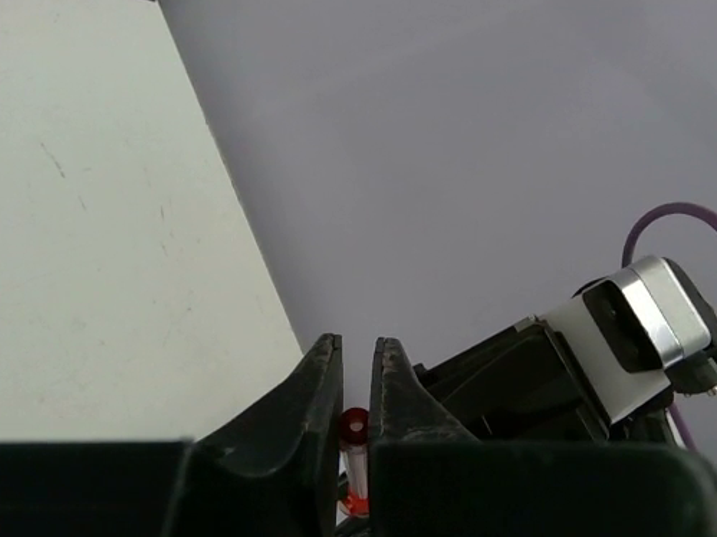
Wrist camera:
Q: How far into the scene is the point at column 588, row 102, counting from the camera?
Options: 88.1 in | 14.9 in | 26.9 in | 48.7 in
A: 26.9 in
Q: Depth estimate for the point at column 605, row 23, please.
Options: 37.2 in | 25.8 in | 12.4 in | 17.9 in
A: 25.8 in
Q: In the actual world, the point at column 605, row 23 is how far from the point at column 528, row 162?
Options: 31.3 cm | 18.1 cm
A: 18.1 cm
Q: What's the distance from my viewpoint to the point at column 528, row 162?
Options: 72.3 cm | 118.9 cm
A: 72.3 cm
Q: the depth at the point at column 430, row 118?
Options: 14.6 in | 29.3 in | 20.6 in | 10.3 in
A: 29.3 in
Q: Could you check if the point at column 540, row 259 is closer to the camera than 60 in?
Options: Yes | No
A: Yes
